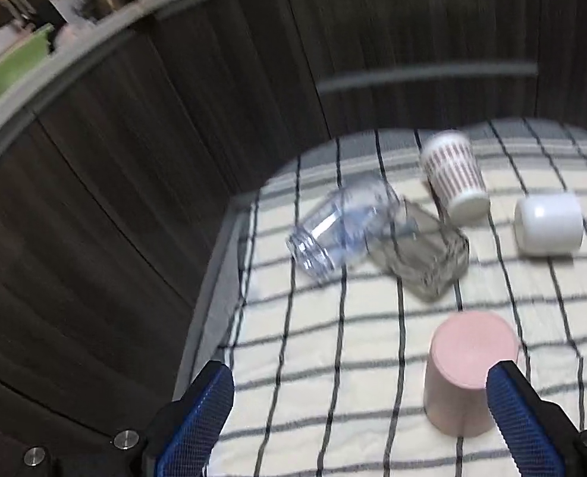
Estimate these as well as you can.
Tell me the distance from the camera to the spot at pixel (373, 395). Round it. Don't use digits. Thirty centimetres.
If you measured from the camera, would the spot at pixel (490, 131) or the spot at pixel (479, 241) be closer? The spot at pixel (479, 241).
In terms of distance to the camera, which is greater: the spot at pixel (495, 159) or the spot at pixel (461, 122)? The spot at pixel (461, 122).
distance camera the spot at pixel (444, 335)
Round it. Don't use digits. Twenty-one centimetres.
Depth of the spot at pixel (585, 92) from the viewer? Round it. Don't use digits. Seventy-two centimetres.
